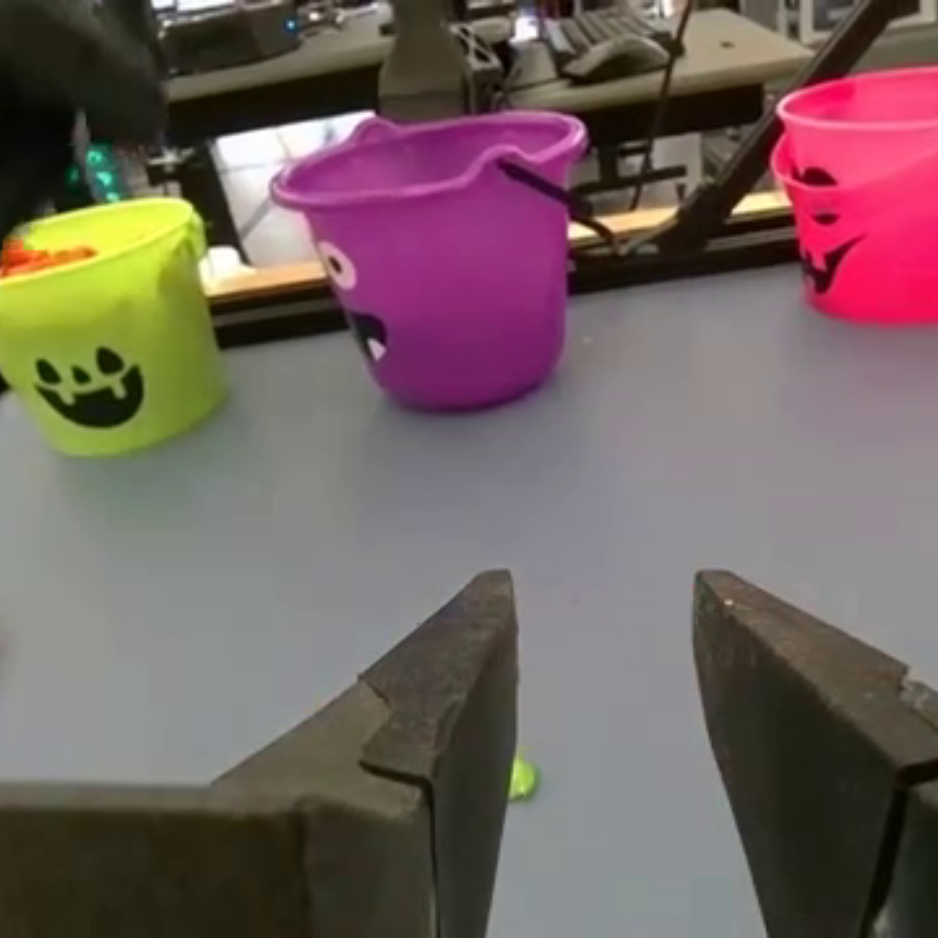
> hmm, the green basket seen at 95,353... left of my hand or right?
left
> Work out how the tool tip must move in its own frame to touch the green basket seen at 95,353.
25.0 cm to the left, then 3.8 cm down, then 35.9 cm forward
